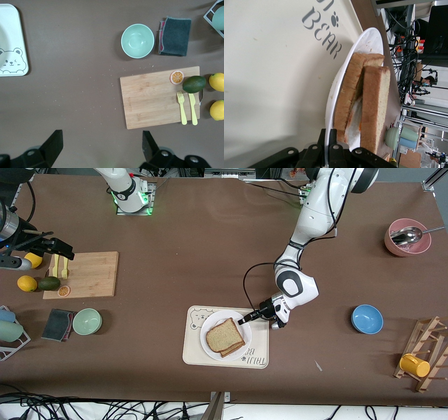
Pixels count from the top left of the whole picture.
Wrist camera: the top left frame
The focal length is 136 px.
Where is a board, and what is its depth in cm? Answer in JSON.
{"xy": [154, 98], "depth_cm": 57.7}
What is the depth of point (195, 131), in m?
0.627
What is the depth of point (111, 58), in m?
0.555
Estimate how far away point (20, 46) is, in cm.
53.7
